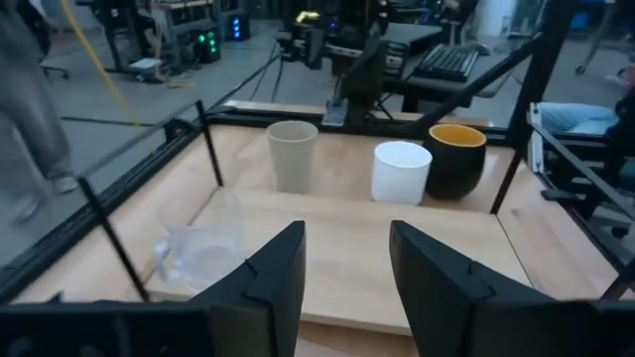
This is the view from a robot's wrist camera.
[INFO] closer to camera (the surface at x=185, y=193 vs the surface at x=58, y=273): surface at x=58, y=273
[INFO] the surface at x=156, y=38 depth (cm): 388
[INFO] nearer item, the surface at x=420, y=74 vs the surface at x=494, y=76: surface at x=494, y=76
[INFO] viewer distance to the surface at x=325, y=24 (cm): 48
[INFO] the surface at x=297, y=234 depth (from camera) (cm): 9
[INFO] 3D distance between the surface at x=325, y=24 and the surface at x=420, y=74 (cm): 57
